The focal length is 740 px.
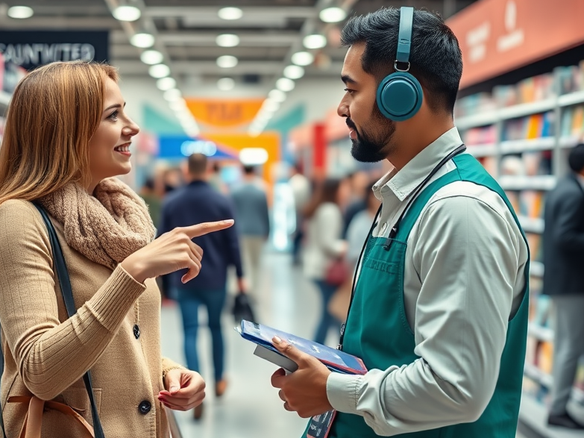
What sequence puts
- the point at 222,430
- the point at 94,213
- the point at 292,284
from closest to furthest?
the point at 94,213 < the point at 222,430 < the point at 292,284

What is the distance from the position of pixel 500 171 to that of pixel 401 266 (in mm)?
5109

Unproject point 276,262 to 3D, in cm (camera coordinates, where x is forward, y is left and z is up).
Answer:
(1832, 39, -107)

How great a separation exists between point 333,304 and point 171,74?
406 inches

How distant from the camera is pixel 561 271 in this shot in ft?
16.3

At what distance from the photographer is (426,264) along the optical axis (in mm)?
1441

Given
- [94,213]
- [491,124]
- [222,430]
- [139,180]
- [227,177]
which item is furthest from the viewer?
[227,177]

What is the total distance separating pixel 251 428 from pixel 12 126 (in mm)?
3892

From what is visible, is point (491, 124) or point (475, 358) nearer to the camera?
point (475, 358)

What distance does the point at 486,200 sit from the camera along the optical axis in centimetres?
145

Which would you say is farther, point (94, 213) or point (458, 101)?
point (458, 101)

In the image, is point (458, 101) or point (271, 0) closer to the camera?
point (458, 101)

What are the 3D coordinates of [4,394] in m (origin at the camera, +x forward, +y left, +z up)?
(1.74, 0.68, -0.41)

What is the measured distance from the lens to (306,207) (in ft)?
23.1

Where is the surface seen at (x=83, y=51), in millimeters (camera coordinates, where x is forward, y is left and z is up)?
(6769, 1909, 1539)

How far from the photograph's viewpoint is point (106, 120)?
1.86 m

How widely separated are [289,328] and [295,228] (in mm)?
8656

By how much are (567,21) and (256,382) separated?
3.89 m

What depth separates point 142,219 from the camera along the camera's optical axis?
1.97 m

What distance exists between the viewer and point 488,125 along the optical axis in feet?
22.8

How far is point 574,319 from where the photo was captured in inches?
197

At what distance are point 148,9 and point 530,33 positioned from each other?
21.5 ft

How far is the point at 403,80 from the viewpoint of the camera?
1.55 metres
